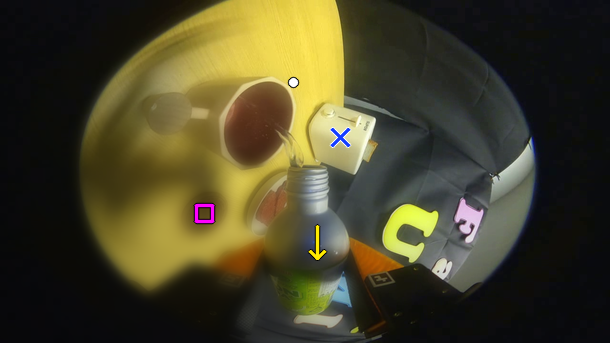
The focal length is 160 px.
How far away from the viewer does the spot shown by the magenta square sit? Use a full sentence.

Looking through the camera, the spot shown by the magenta square is about 185mm away.

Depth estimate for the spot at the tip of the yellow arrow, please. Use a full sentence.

The distance between the lens and the spot at the tip of the yellow arrow is 85mm.

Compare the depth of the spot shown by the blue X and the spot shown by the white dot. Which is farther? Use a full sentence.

Comparing the spot shown by the blue X with the spot shown by the white dot, the object at greater depth is the spot shown by the blue X.

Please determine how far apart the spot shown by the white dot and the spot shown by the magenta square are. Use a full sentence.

The distance of the spot shown by the white dot from the spot shown by the magenta square is about 303mm.

